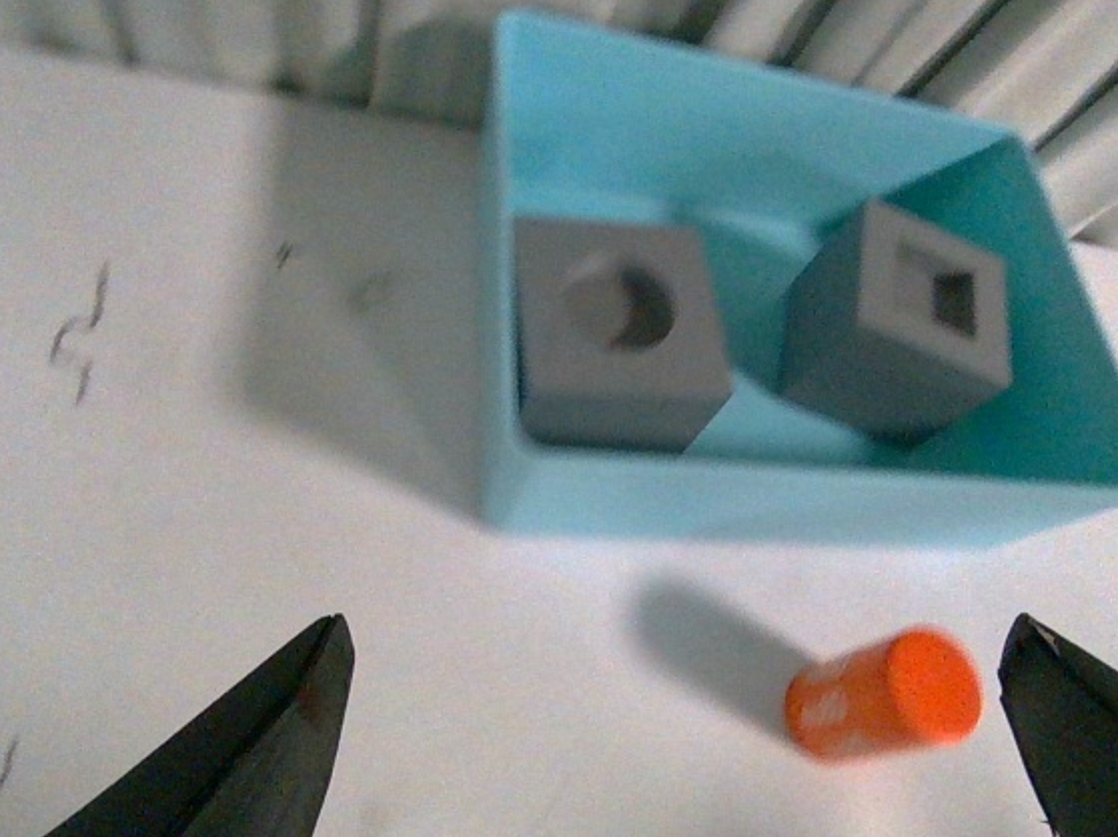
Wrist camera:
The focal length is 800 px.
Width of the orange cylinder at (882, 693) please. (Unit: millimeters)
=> 42 millimeters
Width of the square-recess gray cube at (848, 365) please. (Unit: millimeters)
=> 130 millimeters
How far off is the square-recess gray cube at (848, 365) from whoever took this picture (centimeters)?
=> 41.1 centimeters
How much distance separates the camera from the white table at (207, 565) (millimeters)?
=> 330 millimeters
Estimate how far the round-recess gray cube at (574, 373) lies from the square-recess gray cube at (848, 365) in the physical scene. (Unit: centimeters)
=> 16.6 centimeters
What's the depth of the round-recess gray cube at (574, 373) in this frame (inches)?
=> 12.7 inches
